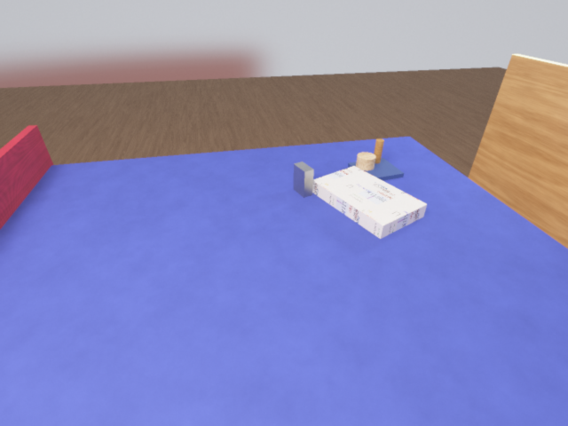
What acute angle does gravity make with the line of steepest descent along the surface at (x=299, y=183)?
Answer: 0°.
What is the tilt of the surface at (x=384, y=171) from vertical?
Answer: 89°.
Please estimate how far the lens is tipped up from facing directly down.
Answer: 56°.
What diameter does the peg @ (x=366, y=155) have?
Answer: 4.7 centimeters.
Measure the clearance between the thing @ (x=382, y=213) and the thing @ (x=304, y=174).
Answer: 0.7 centimeters.
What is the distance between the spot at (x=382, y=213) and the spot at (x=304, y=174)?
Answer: 18.6 centimeters.
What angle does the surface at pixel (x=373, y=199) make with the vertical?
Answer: 90°.
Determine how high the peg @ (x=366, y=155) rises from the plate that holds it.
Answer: 3.0 centimeters.
